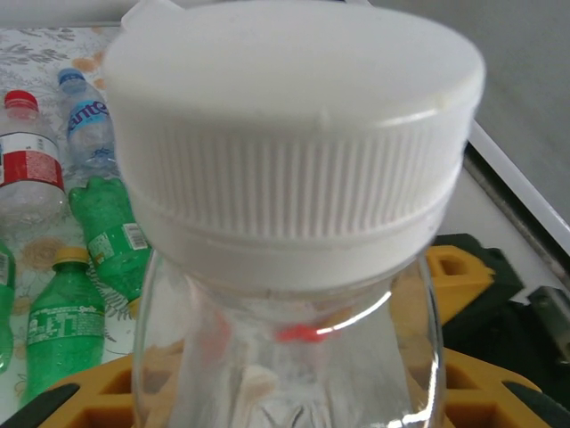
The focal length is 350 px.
- How far away from the viewer does the blue-labelled bottle at pixel <85, 116> sit?
1. 83.3 cm
2. 27.0 cm
3. 39.3 cm
4. 57.2 cm
- 3. 39.3 cm
- Is it more than 20 cm from the camera to the red-labelled bottle at pixel <31, 165>?
1. Yes
2. No
- 1. Yes
- how much behind pixel <143, 367> is pixel <43, 174>
1. 27.7 cm
2. 53.6 cm
- 1. 27.7 cm
- Is the gap between the camera and pixel <89, 388> smaller than 5 cm?
1. Yes
2. No
- 2. No
- What's the distance from my viewpoint to pixel <537, 199>?
1. 32.7 cm
2. 54.9 cm
- 2. 54.9 cm
- What is the direct line distance between the red-labelled bottle at pixel <31, 165> and pixel <89, 388>?
1. 72.7 cm
2. 146.8 cm
3. 36.0 cm
- 3. 36.0 cm
